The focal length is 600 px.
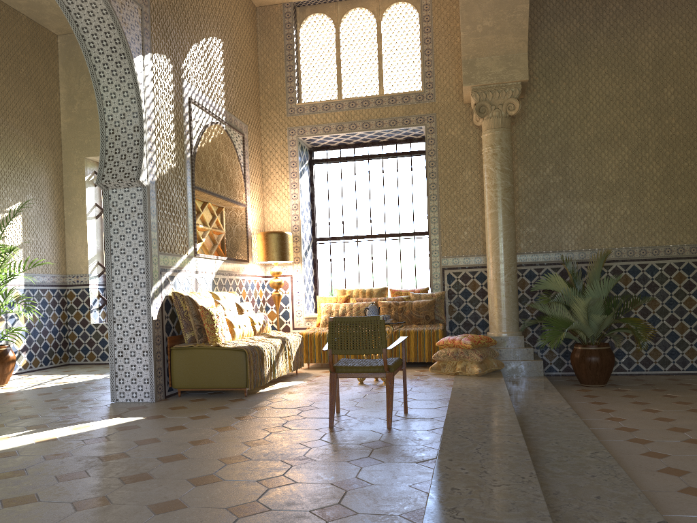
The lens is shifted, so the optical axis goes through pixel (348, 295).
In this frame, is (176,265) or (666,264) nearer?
(176,265)

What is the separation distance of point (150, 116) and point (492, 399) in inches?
249

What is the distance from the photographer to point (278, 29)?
1344cm

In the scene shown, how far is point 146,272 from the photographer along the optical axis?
8.63 m

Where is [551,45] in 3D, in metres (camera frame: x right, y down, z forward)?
(4.13, -5.06, 12.25)

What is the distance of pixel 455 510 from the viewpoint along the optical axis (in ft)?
13.0

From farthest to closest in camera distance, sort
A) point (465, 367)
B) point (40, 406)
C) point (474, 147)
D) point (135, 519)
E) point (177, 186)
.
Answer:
point (474, 147) > point (465, 367) > point (177, 186) > point (40, 406) > point (135, 519)

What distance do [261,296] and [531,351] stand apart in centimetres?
575

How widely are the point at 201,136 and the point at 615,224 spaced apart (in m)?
8.16

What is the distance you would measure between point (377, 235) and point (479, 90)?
13.0 ft

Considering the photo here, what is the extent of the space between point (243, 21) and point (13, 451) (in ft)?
32.8

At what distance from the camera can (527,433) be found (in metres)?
6.76

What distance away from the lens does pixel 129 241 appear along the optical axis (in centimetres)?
870

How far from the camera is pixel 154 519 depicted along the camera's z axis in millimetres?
3991

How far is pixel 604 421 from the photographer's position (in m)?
8.01

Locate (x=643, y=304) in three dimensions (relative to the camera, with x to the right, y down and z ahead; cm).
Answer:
(585, 18, 1194)

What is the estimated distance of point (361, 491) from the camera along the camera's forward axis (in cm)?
440

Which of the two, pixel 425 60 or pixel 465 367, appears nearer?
pixel 465 367

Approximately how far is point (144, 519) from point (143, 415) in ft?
12.9

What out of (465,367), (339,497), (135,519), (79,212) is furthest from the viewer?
(79,212)

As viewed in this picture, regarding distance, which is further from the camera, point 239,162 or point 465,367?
point 239,162

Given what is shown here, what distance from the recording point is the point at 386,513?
3.96 m

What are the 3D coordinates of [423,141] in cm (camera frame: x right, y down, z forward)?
(171, -352, 1379)
